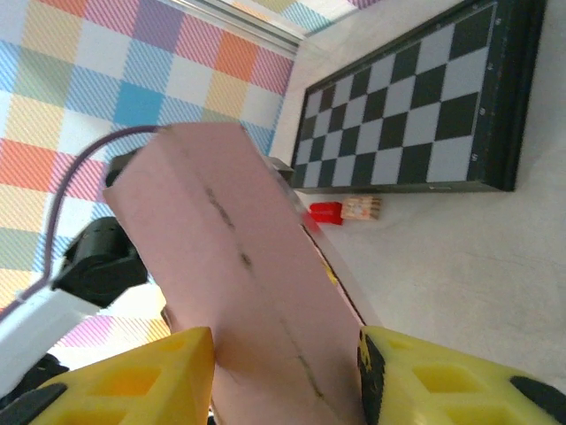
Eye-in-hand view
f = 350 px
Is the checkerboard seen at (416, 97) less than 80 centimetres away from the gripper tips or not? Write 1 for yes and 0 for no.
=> 1
